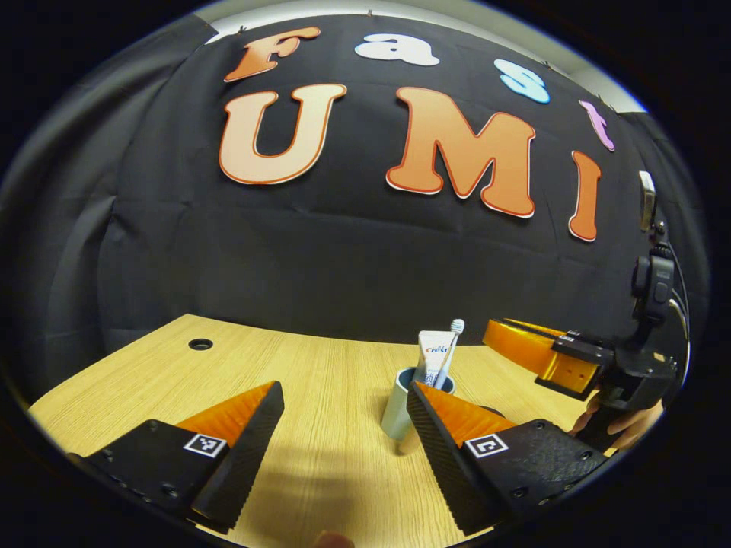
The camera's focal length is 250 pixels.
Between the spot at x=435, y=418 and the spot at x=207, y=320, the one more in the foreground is the spot at x=435, y=418.
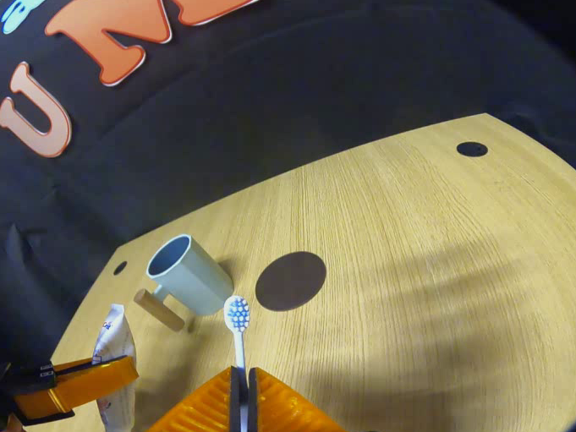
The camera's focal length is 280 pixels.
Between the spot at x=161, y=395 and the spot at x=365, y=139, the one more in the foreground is the spot at x=161, y=395.
